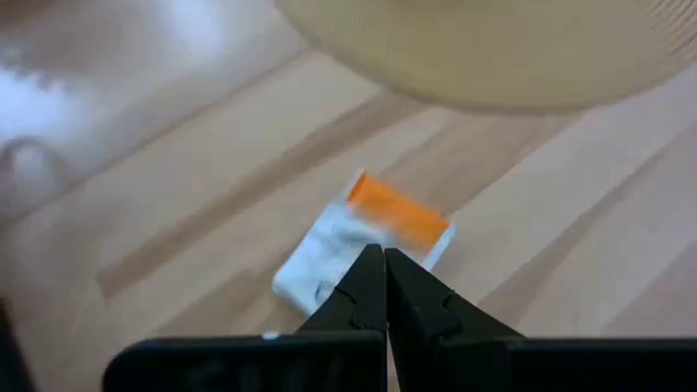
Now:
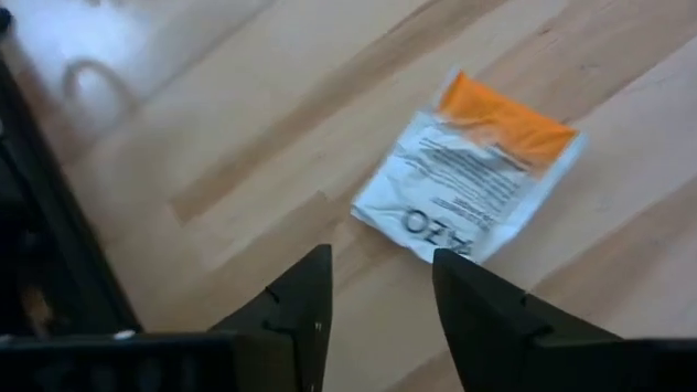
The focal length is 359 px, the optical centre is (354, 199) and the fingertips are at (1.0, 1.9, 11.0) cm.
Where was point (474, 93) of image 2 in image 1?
[375, 189]
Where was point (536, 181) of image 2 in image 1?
[422, 259]
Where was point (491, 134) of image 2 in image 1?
[386, 222]
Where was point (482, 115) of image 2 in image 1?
[380, 207]
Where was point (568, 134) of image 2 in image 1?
[443, 224]
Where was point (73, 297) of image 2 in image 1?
out of view
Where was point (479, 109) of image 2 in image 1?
[378, 202]
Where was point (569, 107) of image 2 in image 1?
[444, 204]
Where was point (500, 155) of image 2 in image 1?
[393, 239]
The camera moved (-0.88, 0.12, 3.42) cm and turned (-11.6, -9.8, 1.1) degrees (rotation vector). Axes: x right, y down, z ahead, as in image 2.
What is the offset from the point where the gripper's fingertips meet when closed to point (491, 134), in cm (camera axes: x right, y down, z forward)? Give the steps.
Same point in image 1: (386, 222)
Lens distortion: small
Without the rotation = (386, 222) rotated by (11.6, 9.8, -1.1) degrees = (450, 147)
Parallax in x = 450 − 491 = -41 px
Pixels from centre = 450 − 354 = 96 px
Depth = (focal length × move right − pixels from centre × move ahead) / parallax = (359 × (-0.88) − 96 × 3.42) / (-41) = (-315.92 − 328.32) / (-41) = -644.24 / (-41) = 15.7 cm
Right of the camera = (x − centre x) × depth / focal length = (491 − 354) × 15.7 / 359 = 6.0 cm
Down from the camera = (y − centre y) × depth / focal length = (134 − 199) × 15.7 / 359 = -2.8 cm
Offset = (right, down, depth) − fingertips = (6.0, -2.8, 15.7) − (1.0, 1.9, 11.0) = (5.0, -4.7, 4.7) cm
Between the fingers? no
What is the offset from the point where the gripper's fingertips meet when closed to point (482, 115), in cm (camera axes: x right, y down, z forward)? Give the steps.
Same point in image 1: (380, 207)
Lens distortion: small
Without the rotation = (380, 207) rotated by (11.6, 9.8, -1.1) degrees = (444, 131)
Parallax in x = 444 − 482 = -38 px
Pixels from centre = 444 − 354 = 90 px
Depth = (focal length × move right − pixels from centre × move ahead) / parallax = (359 × (-0.88) − 90 × 3.42) / (-38) = (-315.92 − 307.8) / (-38) = -623.72 / (-38) = 16.4 cm
Right of the camera = (x − centre x) × depth / focal length = (482 − 354) × 16.4 / 359 = 5.8 cm
Down from the camera = (y − centre y) × depth / focal length = (115 − 199) × 16.4 / 359 = -3.8 cm
Offset = (right, down, depth) − fingertips = (5.8, -3.8, 16.4) − (1.0, 1.9, 11.0) = (4.8, -5.7, 5.4) cm
Between the fingers? no
